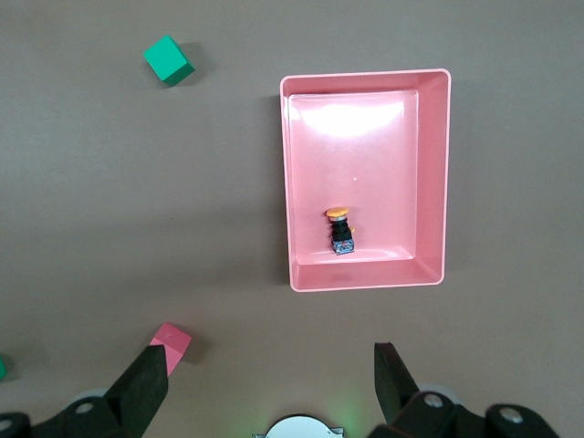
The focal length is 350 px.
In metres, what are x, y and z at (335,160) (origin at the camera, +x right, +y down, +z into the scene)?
(0.071, -0.104, 0.608)

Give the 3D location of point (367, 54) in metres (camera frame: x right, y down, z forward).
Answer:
(0.119, -0.271, 0.573)

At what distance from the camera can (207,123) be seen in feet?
1.950

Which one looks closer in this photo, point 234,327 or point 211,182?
point 211,182

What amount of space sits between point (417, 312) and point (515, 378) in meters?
0.253

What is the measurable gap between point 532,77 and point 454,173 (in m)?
0.197

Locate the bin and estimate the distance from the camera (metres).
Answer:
(433, 173), 0.555 metres

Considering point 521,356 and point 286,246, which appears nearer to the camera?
point 286,246

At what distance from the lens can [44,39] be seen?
1.852 feet

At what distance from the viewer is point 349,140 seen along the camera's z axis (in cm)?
60.0

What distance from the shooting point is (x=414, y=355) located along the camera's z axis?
68.7cm

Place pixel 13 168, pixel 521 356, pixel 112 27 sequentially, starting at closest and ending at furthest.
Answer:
pixel 112 27, pixel 13 168, pixel 521 356

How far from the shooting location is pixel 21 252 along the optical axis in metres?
0.638

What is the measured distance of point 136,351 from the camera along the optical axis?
0.681m

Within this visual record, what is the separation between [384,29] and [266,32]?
0.190m

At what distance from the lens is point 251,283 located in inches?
25.74

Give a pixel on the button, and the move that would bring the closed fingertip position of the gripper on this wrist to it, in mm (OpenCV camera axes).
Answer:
[340, 230], offset (91, -43, 440)

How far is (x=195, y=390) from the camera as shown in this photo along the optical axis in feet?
2.295

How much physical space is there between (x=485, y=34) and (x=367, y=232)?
0.376 meters
